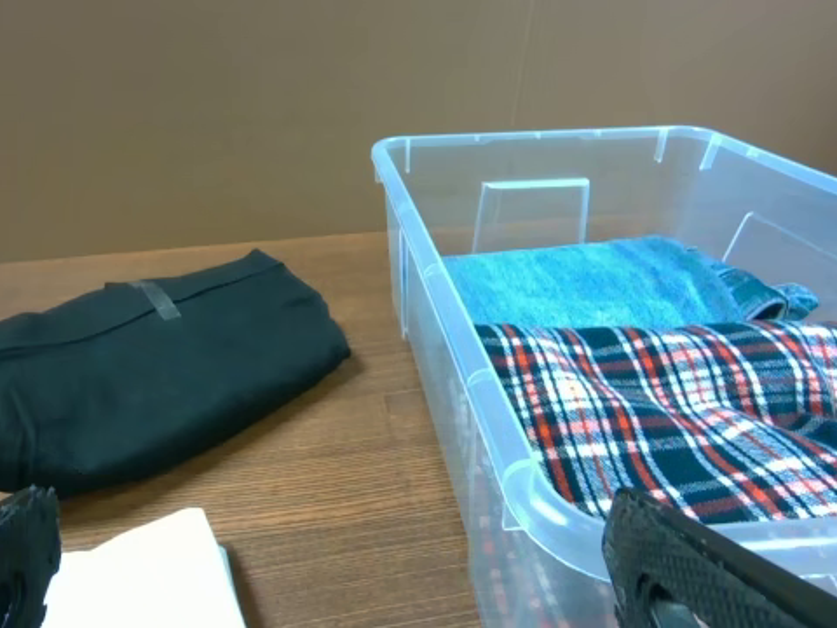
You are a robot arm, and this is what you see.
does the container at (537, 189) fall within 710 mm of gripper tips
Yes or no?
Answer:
yes
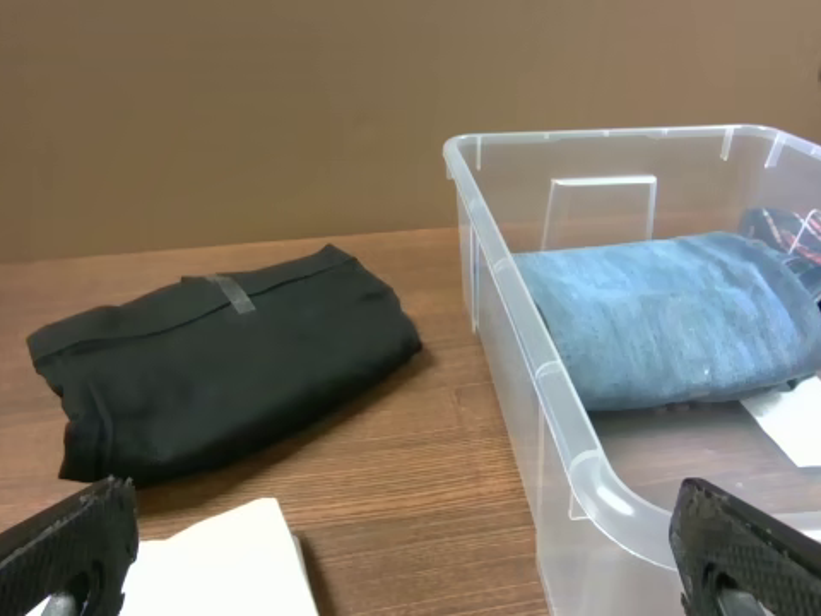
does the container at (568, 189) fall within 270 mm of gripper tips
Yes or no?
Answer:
no
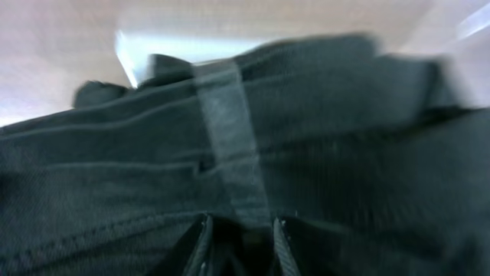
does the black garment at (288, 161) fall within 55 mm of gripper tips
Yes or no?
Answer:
no
